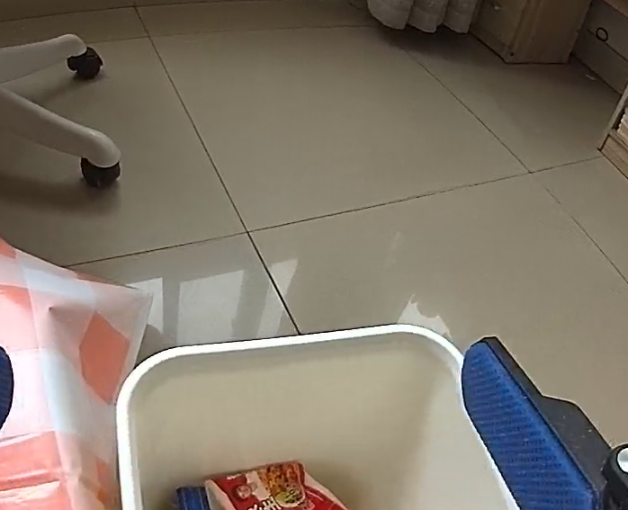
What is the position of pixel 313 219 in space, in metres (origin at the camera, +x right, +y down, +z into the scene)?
(-0.001, -0.052, 0.820)

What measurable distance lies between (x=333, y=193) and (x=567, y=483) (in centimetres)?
80.3

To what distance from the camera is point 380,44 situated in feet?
4.145

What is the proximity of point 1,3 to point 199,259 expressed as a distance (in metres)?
0.840

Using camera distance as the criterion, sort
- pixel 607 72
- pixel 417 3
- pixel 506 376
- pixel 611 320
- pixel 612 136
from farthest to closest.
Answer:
pixel 607 72 > pixel 417 3 > pixel 612 136 > pixel 611 320 > pixel 506 376

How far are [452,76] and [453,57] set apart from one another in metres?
0.123

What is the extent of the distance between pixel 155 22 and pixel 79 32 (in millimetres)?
177

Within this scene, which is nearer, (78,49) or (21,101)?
(21,101)

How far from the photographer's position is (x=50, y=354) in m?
0.311

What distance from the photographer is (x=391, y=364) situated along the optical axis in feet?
1.254

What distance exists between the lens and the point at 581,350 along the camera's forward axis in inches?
29.82

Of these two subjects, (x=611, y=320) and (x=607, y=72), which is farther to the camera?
(x=607, y=72)

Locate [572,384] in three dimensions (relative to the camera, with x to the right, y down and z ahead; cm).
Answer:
(36.8, 18.9, 71.3)

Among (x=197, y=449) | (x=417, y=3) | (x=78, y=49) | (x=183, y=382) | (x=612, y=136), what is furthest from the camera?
(x=417, y=3)

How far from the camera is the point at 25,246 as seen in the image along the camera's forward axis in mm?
663

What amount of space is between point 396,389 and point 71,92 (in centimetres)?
81.0

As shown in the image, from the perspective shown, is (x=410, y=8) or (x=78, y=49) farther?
(x=410, y=8)

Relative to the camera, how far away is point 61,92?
0.897 metres

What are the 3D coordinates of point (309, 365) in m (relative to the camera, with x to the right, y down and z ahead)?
(-0.002, 0.073, 0.362)

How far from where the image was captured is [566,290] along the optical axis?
0.835m

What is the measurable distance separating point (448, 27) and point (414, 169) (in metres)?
0.588

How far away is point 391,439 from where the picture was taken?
42.5 cm

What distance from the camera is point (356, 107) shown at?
105.5 cm
